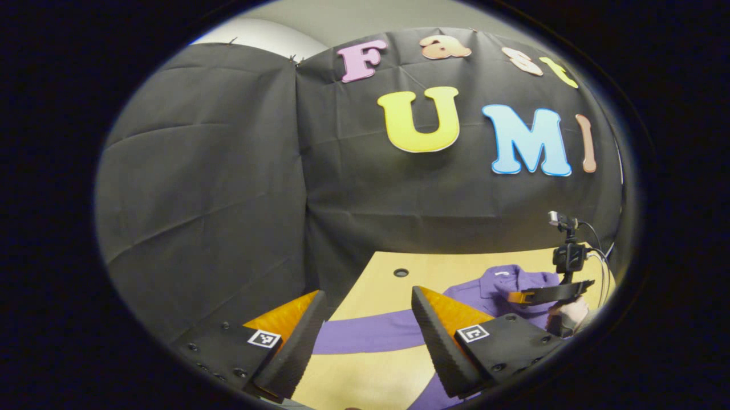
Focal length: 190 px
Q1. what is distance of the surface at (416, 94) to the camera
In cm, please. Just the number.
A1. 63.2

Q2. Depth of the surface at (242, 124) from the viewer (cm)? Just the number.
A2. 65.5

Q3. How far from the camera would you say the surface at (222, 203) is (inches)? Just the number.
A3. 23.4

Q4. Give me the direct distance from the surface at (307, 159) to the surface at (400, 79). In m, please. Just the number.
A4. 0.690

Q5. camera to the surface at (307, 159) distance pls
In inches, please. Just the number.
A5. 36.9

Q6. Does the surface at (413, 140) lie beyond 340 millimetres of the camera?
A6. Yes

